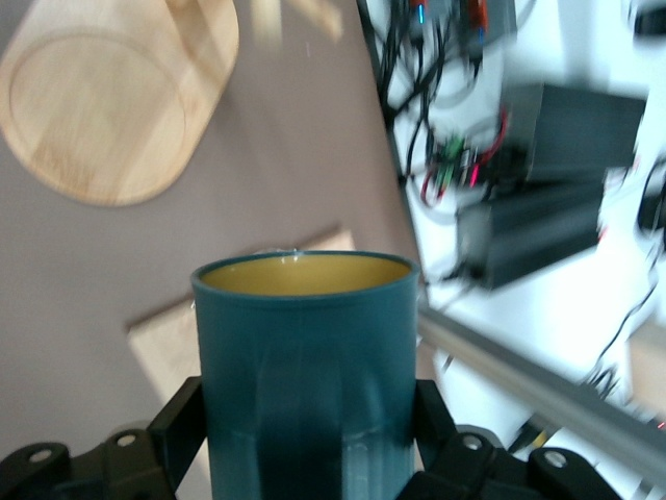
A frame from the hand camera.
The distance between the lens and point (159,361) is 37.7 cm.
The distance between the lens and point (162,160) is 34.4 cm.
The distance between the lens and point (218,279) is 15.0 cm.
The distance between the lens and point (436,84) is 47.2 cm.
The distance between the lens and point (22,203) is 31.2 cm.
